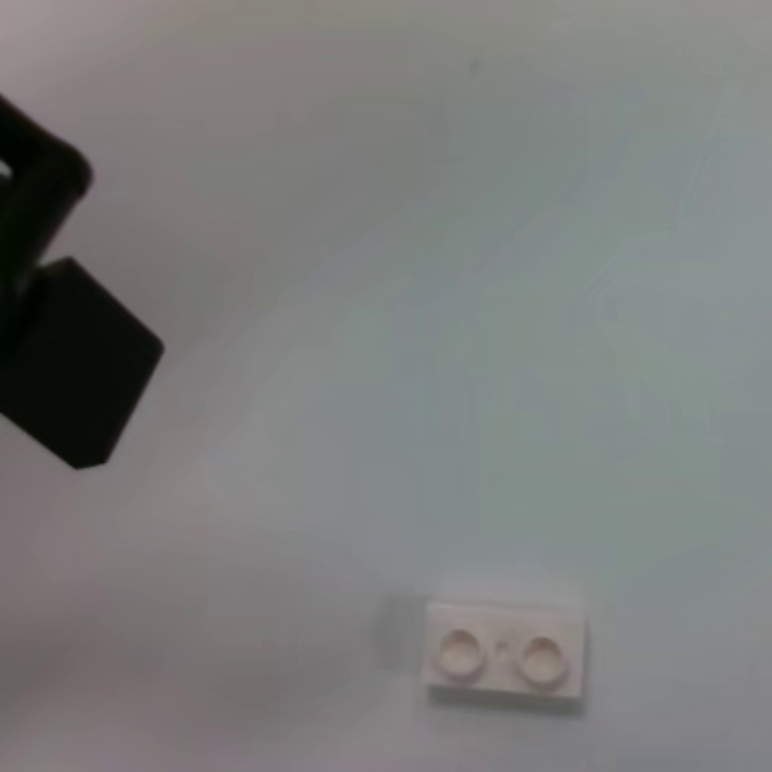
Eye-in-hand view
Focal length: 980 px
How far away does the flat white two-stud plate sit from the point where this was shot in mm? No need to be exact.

189 millimetres

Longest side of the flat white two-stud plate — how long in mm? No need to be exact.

32 millimetres

